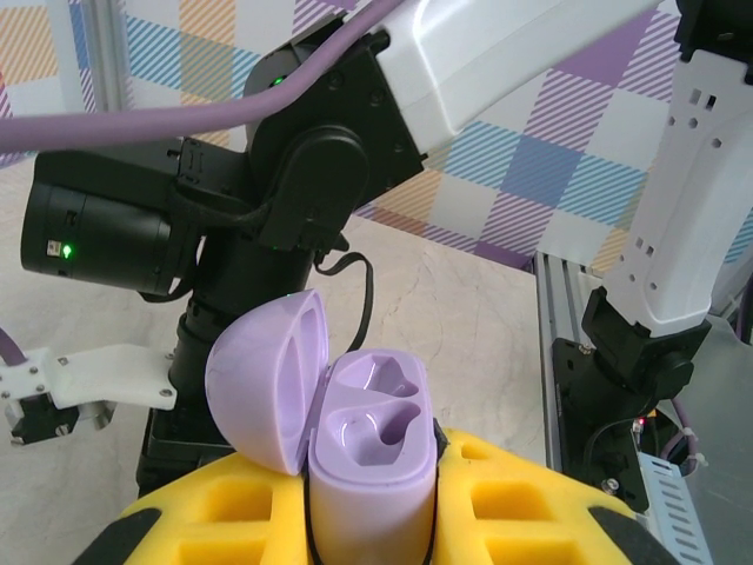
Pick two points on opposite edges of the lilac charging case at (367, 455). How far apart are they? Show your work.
True size ≈ 4.4 cm
Edge pixels: (252, 310), (430, 535)
Size in the image = √((430 - 252)² + (535 - 310)²) = 287 px
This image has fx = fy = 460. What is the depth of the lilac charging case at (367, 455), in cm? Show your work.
Distance = focal length · true size / size in the image = 460 · 4.4 / 287 = 7.1 cm
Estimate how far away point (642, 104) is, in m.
0.59
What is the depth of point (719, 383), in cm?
55.5
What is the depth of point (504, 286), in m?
0.63
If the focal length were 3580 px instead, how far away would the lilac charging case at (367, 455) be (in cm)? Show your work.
Distance = focal length · true size / size in the image = 3580 · 4.4 / 287 = 54.9 cm
